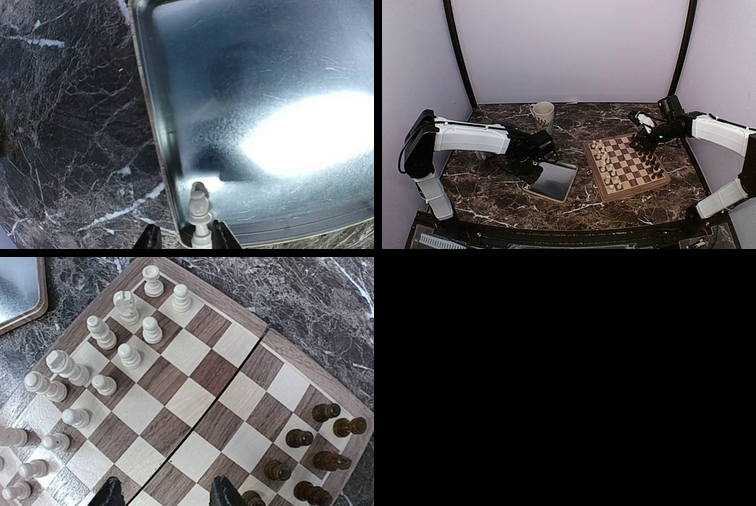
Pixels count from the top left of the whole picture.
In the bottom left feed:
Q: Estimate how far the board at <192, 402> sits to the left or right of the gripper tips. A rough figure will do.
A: right 0.02 m
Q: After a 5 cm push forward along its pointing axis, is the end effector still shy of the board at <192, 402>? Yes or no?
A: yes
